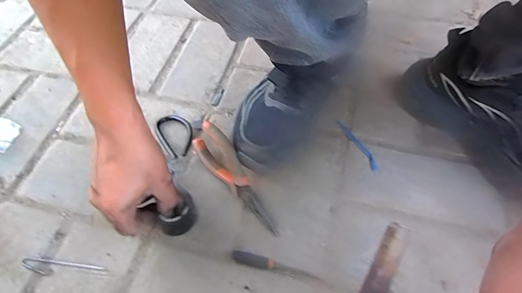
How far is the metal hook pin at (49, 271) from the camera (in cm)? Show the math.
Edges: (23, 266), (106, 269)
True span ≈ 9.4 cm
Apparent span = √((106 - 23)² + (269 - 266)²) = 83 px
Focal length ≈ 320 px
Depth = focal length × true span / apparent span = 320 × 9.4 / 83 = 36.2 cm
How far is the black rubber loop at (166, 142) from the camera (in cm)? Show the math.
Edges: (173, 114), (174, 159)
True span ≈ 6.2 cm
Apparent span = √((174 - 173)² + (159 - 114)²) = 45 px
Depth = focal length × true span / apparent span = 320 × 6.2 / 45 = 44.1 cm
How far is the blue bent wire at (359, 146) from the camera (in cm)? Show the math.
Edges: (337, 119), (376, 170)
True span ≈ 8.8 cm
Apparent span = √((376 - 337)² + (170 - 119)²) = 64 px
Depth = focal length × true span / apparent span = 320 × 8.8 / 64 = 44.0 cm
